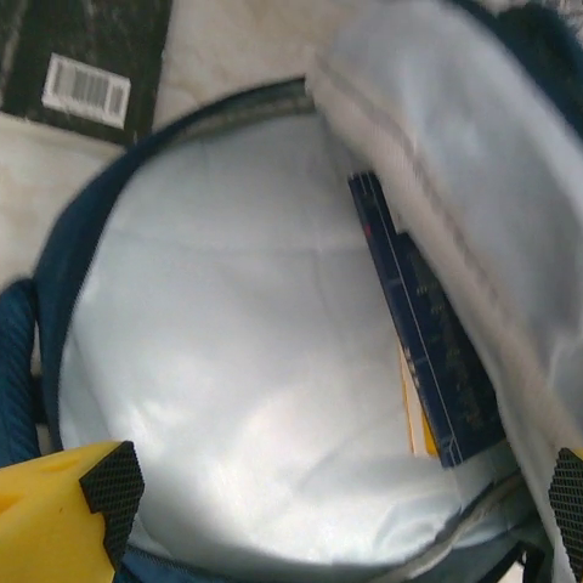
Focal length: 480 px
How far am I from the black book seen at <71, 60>, measured at the fingertips (m)? A rough figure will do. Return JSON.
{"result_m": 0.27}
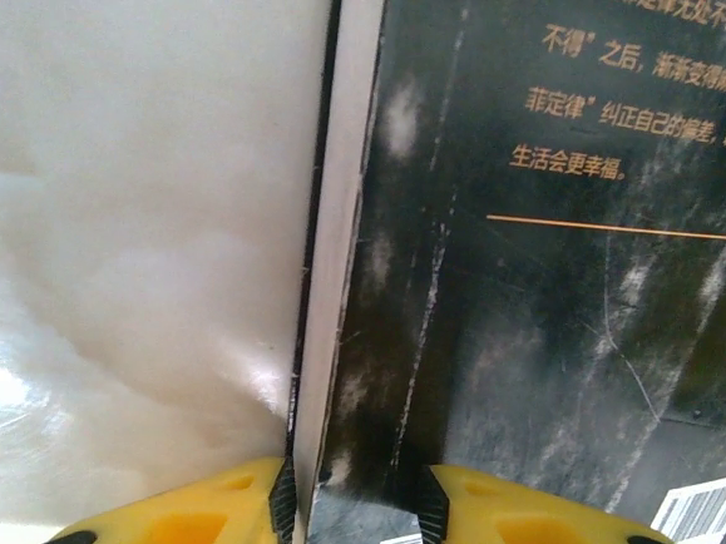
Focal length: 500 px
How far am I from the cover seen at <528, 313>, measured at the fingertips (m)? A rough figure will do. Return JSON.
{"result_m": 0.04}
